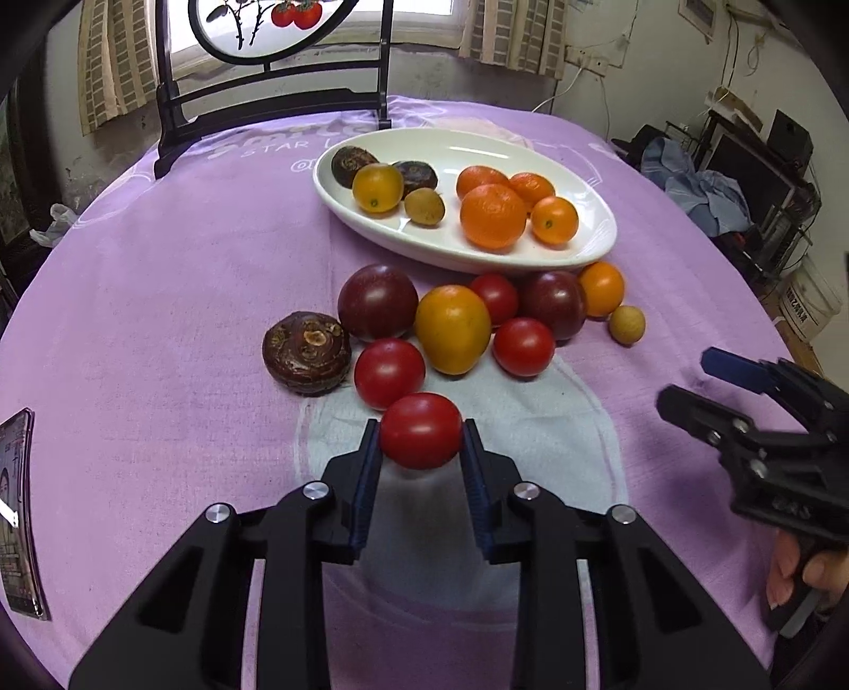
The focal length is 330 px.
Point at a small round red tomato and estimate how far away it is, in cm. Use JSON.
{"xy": [421, 430], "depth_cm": 11.1}
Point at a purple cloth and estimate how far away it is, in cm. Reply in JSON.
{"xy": [158, 297], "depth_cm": 17.5}
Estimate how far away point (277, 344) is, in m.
0.14
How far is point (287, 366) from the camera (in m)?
0.13
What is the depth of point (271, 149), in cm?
31.8
